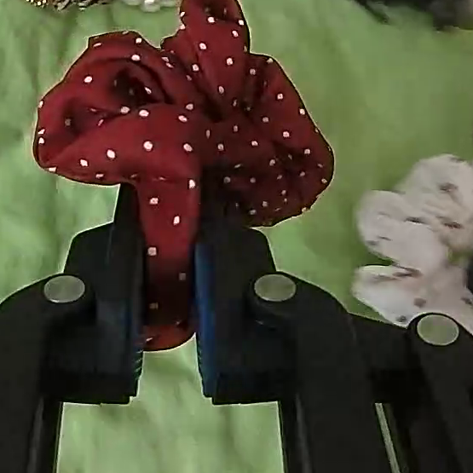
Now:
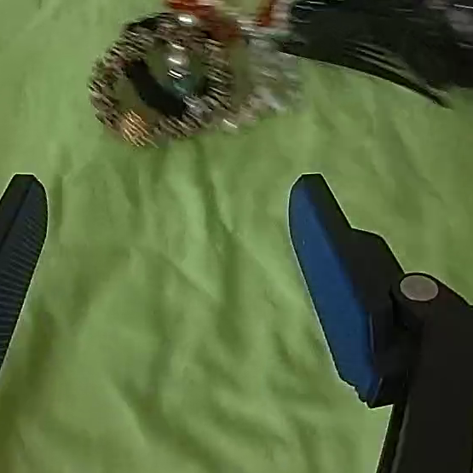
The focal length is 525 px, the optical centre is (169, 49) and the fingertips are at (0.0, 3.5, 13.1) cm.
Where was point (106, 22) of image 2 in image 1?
out of view
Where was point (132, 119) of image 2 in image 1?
out of view
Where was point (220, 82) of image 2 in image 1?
out of view
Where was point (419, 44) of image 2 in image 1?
out of view
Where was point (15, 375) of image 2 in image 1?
out of view
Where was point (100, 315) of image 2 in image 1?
out of view
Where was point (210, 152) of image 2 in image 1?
[124, 29]
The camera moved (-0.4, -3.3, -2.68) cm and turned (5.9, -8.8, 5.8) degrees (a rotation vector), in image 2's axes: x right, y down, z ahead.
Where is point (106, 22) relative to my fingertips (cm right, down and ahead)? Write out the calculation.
In image 1: out of view, so can't triangulate
Depth: about 26.2 cm
Right of the camera = (x - centre x) * depth / focal length = (106 - 169) * 26.2 / 525 = -3.1 cm
Down from the camera = (y - centre y) * depth / focal length = (22 - 49) * 26.2 / 525 = -1.3 cm
Offset = (right, down, depth) - fingertips = (-3.1, -1.3, 26.2) - (0.0, 3.5, 13.1) = (-3.1, -4.8, 13.1) cm
Is that point where the fingertips would close? no
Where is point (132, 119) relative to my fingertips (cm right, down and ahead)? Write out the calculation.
In image 1: out of view, so can't triangulate
Depth: about 22.5 cm
Right of the camera = (x - centre x) * depth / focal length = (132 - 169) * 22.5 / 525 = -1.6 cm
Down from the camera = (y - centre y) * depth / focal length = (119 - 49) * 22.5 / 525 = 3.0 cm
Offset = (right, down, depth) - fingertips = (-1.6, 3.0, 22.5) - (0.0, 3.5, 13.1) = (-1.6, -0.5, 9.4) cm
Is that point where the fingertips would close? no
